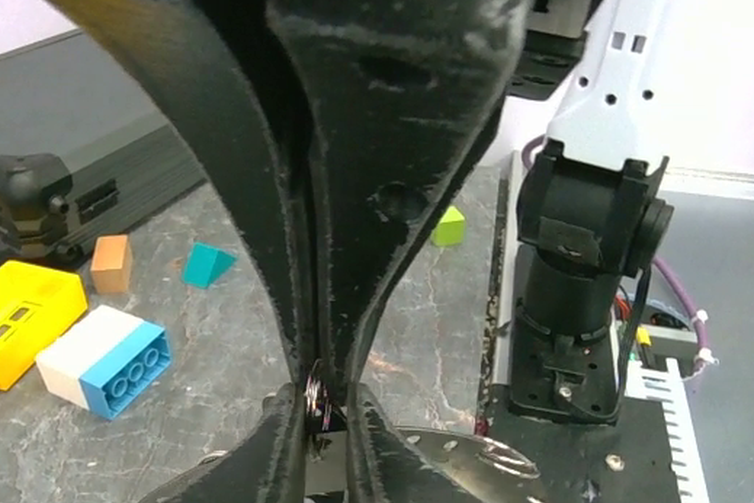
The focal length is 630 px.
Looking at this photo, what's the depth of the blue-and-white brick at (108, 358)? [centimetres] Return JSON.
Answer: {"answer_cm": 40.8}
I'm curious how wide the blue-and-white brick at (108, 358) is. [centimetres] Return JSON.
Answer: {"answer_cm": 7.1}
